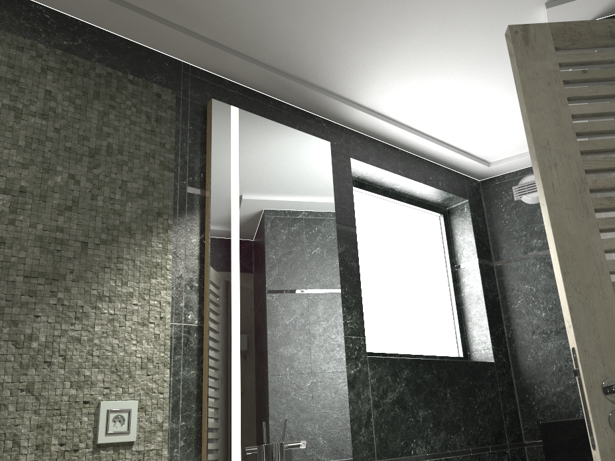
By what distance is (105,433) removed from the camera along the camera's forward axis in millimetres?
1952

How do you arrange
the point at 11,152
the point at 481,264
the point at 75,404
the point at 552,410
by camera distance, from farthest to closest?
the point at 481,264, the point at 552,410, the point at 11,152, the point at 75,404

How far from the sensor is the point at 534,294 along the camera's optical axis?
3.52 meters

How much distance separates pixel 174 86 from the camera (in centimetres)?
257

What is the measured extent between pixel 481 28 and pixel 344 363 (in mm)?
1620

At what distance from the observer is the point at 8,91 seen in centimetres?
213

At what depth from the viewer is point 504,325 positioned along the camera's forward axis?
3579mm

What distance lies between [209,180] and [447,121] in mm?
1476

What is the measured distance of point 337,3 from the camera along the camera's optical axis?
7.71 ft

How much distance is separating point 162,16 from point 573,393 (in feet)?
9.58

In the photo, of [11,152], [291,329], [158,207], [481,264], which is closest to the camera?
[11,152]

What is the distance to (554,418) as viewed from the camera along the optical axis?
327 cm

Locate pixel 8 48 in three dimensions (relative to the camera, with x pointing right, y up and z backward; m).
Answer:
(-1.04, 0.64, -2.17)

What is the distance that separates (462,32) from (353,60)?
514mm

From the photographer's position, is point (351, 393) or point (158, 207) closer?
point (158, 207)

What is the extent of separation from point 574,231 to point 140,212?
61.3 inches

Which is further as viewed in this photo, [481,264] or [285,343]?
[481,264]

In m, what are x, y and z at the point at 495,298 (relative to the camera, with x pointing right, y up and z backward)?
(1.20, -0.44, -3.61)

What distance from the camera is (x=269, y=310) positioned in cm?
245

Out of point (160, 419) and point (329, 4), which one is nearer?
point (160, 419)

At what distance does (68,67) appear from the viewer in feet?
7.53

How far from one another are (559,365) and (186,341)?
7.44 feet

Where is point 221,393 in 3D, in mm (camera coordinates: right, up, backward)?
(-313, -601, -2203)
